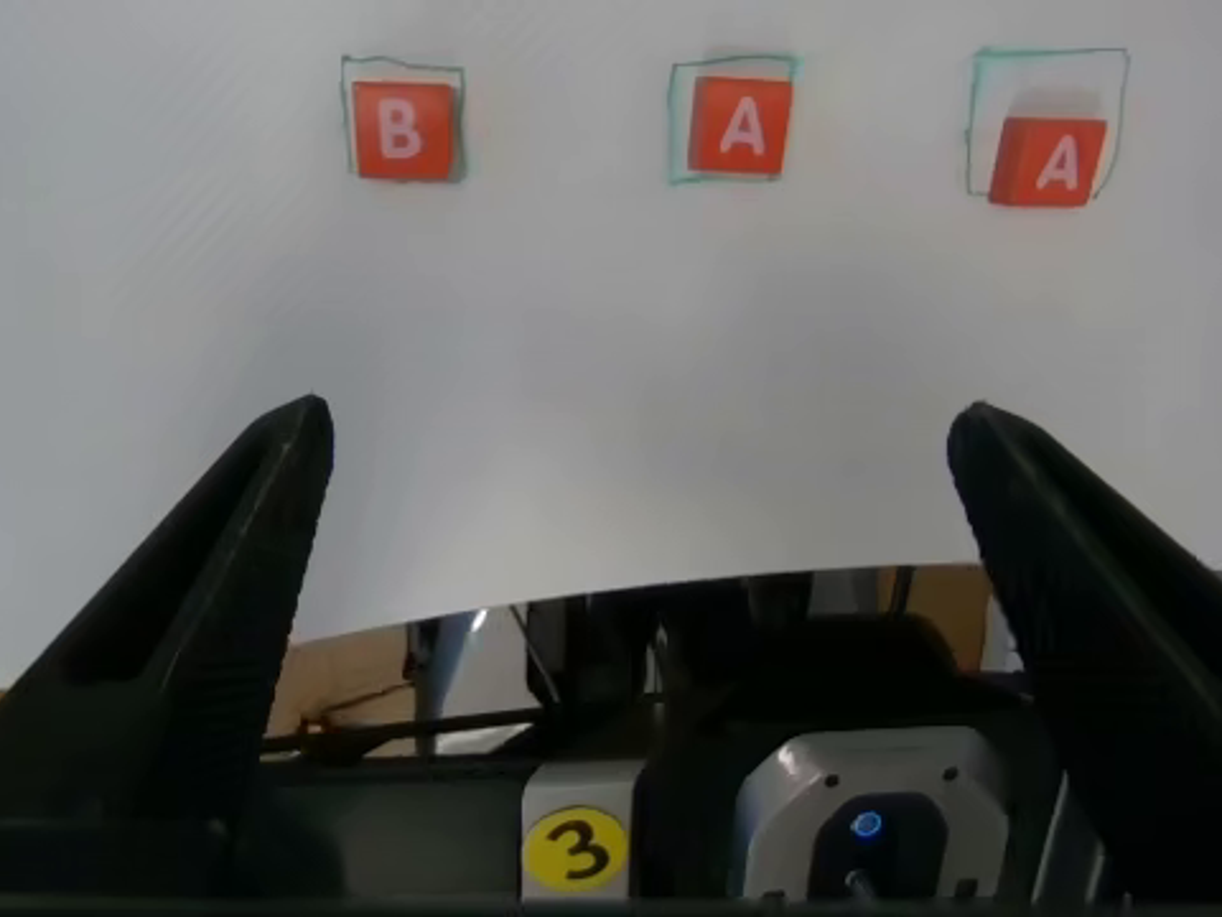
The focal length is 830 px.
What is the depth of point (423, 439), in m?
0.322
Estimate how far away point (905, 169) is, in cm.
29.5
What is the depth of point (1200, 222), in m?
0.314
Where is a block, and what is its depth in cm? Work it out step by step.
Position in the image: (1047, 164)
Edge pixels: (996, 159), (1097, 164)
Apparent size = sqrt((1097 - 996)**2 + (164 - 159)**2) = 101 px
Actual size ~ 3.4 cm
Distance = focal length * actual size / apparent size = 830 * 3.4 / 101 = 27.9 cm
